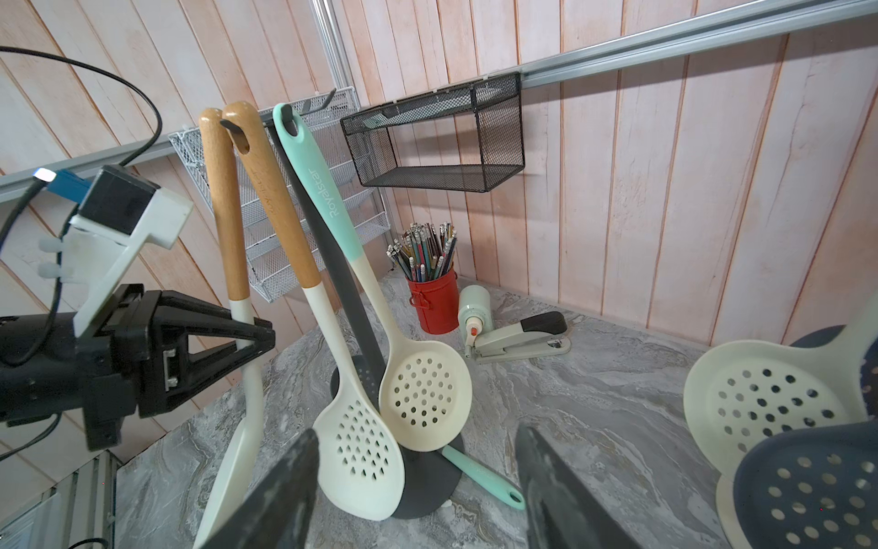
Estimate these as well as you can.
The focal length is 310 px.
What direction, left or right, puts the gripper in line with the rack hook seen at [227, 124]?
left
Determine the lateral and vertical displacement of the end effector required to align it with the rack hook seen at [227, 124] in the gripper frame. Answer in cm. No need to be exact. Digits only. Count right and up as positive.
-12, 8
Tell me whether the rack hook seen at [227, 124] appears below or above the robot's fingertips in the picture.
above
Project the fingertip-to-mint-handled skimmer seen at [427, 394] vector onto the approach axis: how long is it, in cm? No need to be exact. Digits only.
18
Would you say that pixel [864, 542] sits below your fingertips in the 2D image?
yes
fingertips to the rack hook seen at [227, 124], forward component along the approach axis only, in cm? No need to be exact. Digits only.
15
